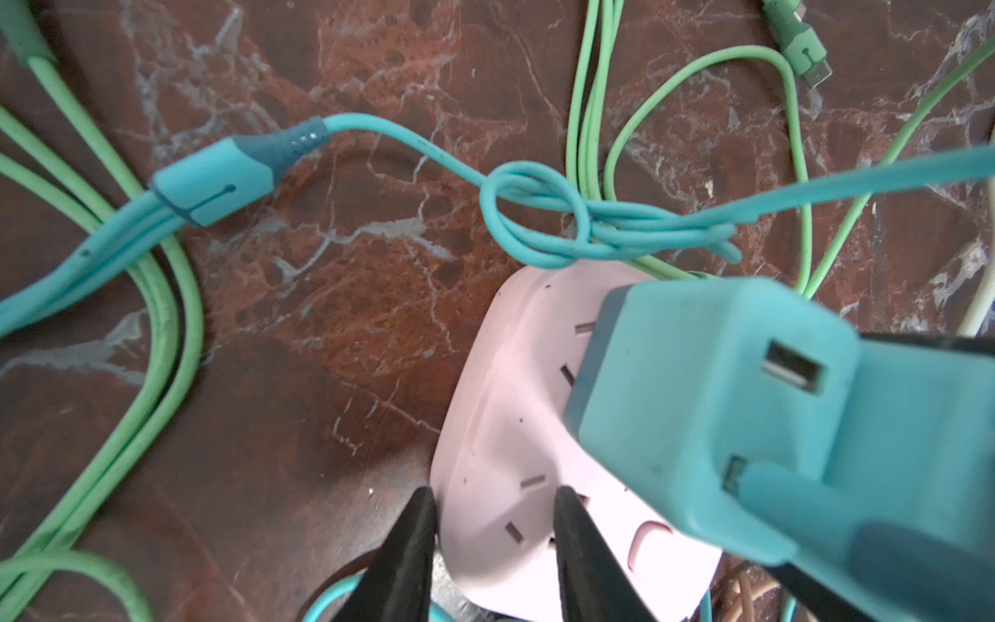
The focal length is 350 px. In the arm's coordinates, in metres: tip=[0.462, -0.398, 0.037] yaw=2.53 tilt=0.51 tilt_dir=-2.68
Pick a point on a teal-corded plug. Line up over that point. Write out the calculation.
Teal-corded plug: pixel (716, 374)
Where the gripper would land: (492, 511)
Error right in the image ≈ 0.023 m
Error up in the image ≈ 0.043 m
Image right, in the arm's axes = (cos(yaw), sin(yaw)) = (cos(2.53), sin(2.53)) = (-0.819, 0.574)
Image up, in the arm's axes = (-sin(yaw), cos(yaw)) = (-0.574, -0.819)
Move = error right × image right + error up × image up = 0.023 × (-0.819, 0.574) + 0.043 × (-0.574, -0.819) = (-0.044, -0.022) m
Target = tip + move = (0.462, -0.398) + (-0.044, -0.022) = (0.418, -0.420) m
Length of the move = √((-0.044)² + (-0.022)²) = 0.049 m
Lined up to begin with (within 0.02 m)? 0.049 ≥ 0.02, so no
